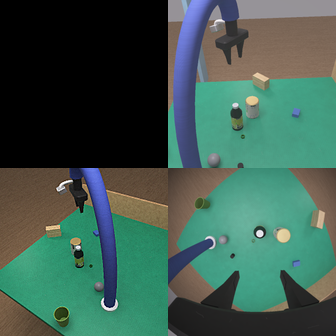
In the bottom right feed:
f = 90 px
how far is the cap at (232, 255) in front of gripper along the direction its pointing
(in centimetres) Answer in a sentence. Ignoring sideways offset, the cap at (232, 255) is ahead of the fingertips along the gripper's pointing direction by 38.8 centimetres.
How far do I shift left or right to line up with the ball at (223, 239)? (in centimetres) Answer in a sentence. Measured sideways from the fingers, the position of the ball at (223, 239) is 20.9 centimetres to the left.
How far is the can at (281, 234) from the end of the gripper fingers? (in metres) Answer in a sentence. The can at (281, 234) sits 0.321 metres from the gripper's fingertips.
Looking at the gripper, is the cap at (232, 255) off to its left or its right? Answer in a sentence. Compared with the jaws, the cap at (232, 255) is off to the left.
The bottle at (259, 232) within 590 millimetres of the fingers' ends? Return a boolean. True
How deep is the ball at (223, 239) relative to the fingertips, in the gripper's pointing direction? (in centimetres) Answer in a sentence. The approach depth from the fingertips to the ball at (223, 239) is about 36.0 centimetres.
